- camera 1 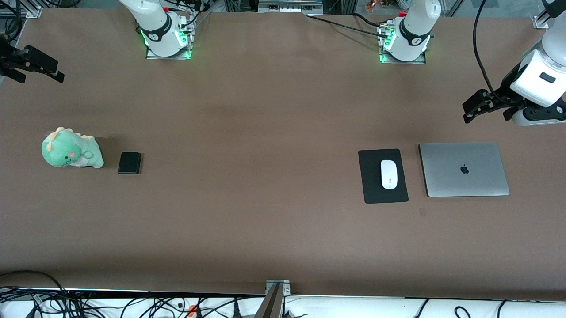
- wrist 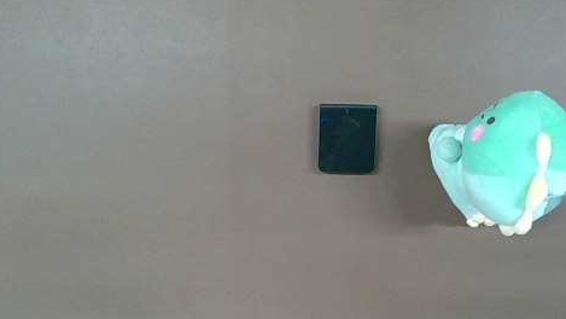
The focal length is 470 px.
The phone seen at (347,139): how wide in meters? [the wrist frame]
0.073 m
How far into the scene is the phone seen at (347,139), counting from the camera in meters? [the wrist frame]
0.589 m
